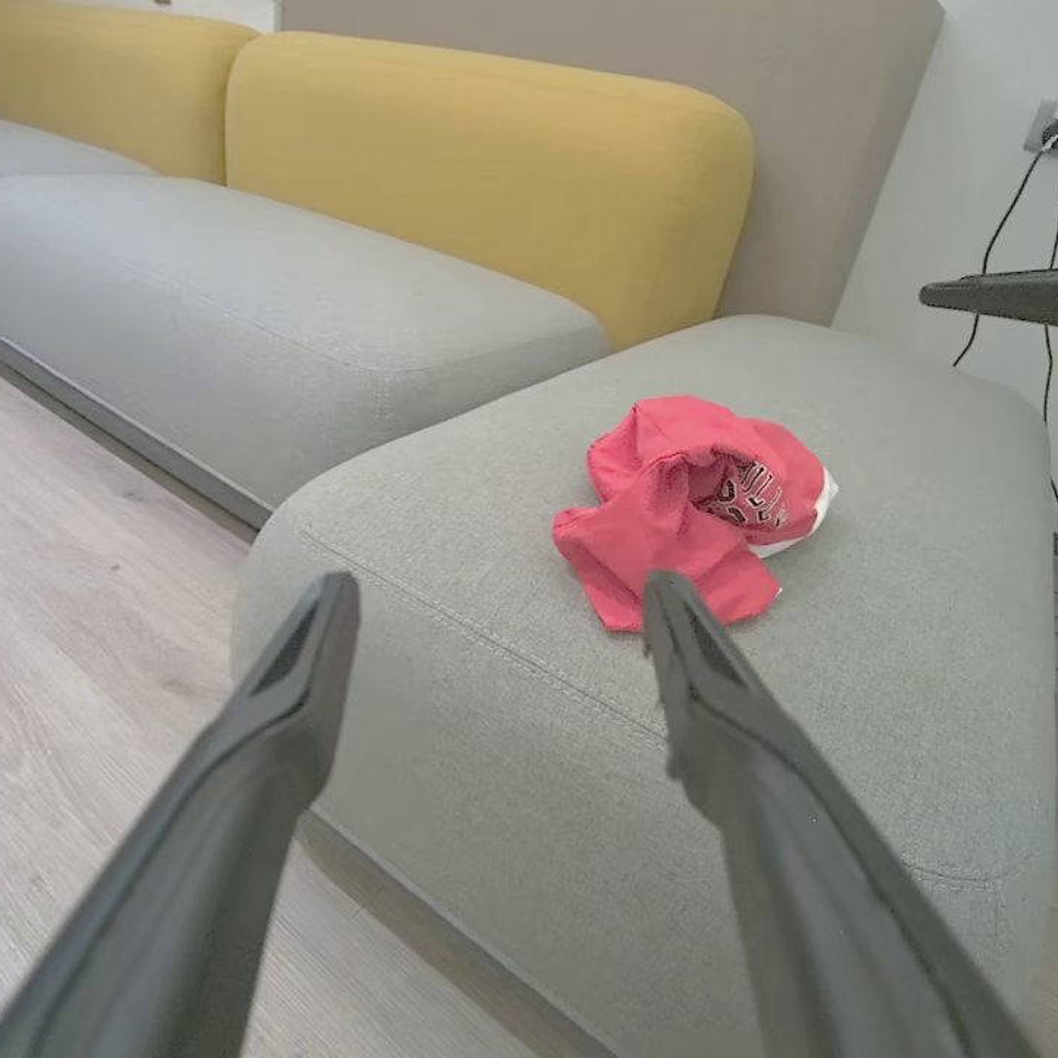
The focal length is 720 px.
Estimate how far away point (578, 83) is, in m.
1.181
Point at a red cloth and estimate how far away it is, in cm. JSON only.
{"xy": [697, 468], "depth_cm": 42.7}
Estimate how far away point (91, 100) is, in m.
1.846
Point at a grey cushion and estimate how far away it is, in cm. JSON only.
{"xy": [501, 791], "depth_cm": 42.8}
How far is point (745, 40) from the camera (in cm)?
122.1
